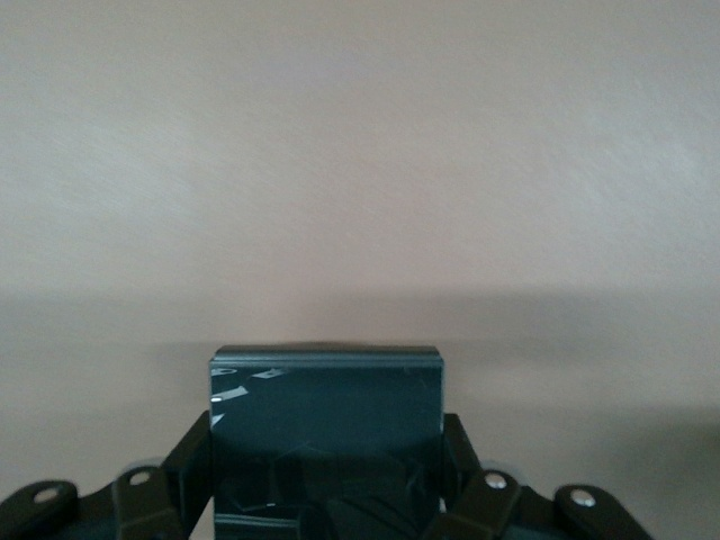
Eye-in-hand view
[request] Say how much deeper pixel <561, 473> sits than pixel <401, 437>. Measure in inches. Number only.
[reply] 2
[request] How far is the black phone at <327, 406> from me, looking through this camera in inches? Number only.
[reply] 5
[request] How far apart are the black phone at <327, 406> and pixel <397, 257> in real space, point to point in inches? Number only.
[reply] 3
